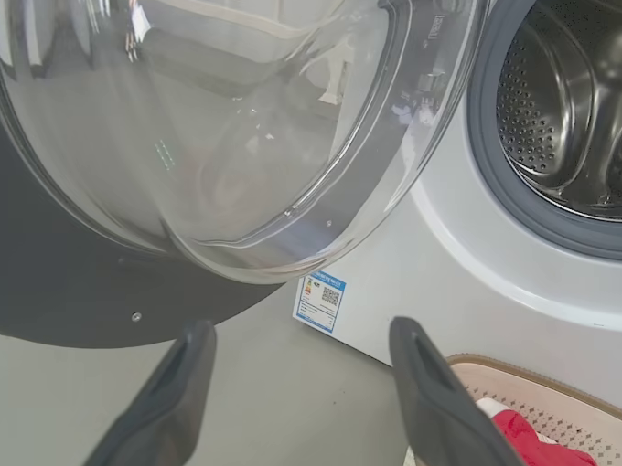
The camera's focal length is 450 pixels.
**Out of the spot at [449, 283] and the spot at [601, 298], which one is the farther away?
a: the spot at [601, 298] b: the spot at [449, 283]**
b: the spot at [449, 283]

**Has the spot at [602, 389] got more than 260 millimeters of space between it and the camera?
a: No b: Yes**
b: Yes

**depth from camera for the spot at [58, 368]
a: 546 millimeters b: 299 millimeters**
a: 546 millimeters

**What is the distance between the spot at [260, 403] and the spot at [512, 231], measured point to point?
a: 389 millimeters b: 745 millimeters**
a: 389 millimeters

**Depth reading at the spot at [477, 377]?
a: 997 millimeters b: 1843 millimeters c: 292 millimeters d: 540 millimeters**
d: 540 millimeters

